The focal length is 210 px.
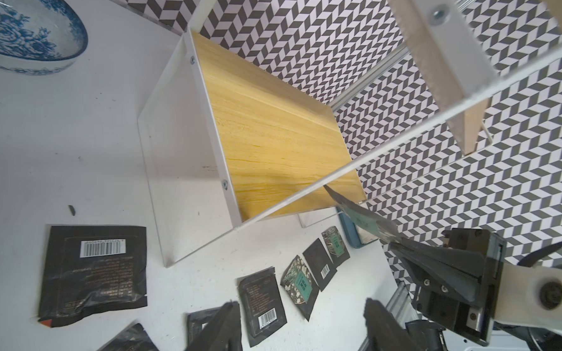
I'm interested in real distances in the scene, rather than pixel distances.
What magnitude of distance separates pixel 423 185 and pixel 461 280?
25.64 inches

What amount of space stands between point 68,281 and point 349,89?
0.909 meters

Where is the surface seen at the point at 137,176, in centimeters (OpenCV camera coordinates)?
(-19.5, 0.3, 29.6)

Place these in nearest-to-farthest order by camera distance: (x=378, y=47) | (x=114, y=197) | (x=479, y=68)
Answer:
1. (x=479, y=68)
2. (x=114, y=197)
3. (x=378, y=47)

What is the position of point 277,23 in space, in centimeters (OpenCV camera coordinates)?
(-0.6, -34.7, 52.7)

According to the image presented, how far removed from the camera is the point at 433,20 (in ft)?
0.326

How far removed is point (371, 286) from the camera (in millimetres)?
605

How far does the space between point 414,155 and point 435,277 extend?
2.201ft

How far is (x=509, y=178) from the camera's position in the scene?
23.13 inches

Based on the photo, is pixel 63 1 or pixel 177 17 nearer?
pixel 63 1

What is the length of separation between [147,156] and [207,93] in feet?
0.560

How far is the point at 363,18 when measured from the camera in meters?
0.601

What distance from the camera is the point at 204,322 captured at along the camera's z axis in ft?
0.903

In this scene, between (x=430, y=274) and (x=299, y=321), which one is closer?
(x=430, y=274)

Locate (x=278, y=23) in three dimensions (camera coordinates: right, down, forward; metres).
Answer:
(-0.005, -0.348, 0.530)

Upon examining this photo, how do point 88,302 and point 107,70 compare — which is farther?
point 107,70

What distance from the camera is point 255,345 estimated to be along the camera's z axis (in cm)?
30.8

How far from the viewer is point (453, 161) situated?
2.207 ft

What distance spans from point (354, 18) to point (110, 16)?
0.554 m

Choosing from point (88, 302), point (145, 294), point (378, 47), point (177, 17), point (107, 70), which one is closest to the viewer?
point (88, 302)

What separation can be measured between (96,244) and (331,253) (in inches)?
18.28

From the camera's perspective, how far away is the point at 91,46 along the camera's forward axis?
1.058 ft

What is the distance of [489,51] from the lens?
61.6 cm
